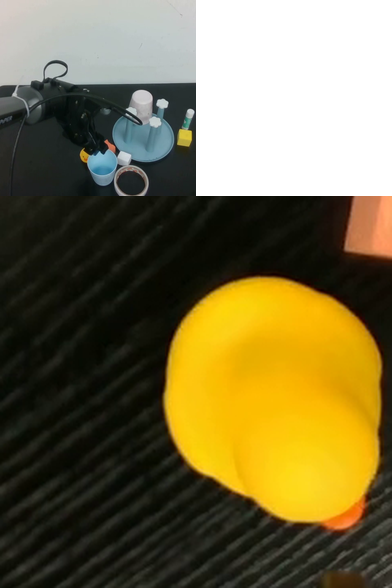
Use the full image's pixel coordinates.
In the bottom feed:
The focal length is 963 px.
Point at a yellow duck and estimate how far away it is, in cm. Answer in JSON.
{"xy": [273, 398], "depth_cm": 18.4}
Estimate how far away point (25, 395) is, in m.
0.228
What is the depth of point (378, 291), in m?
0.228
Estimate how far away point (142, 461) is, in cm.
23.0
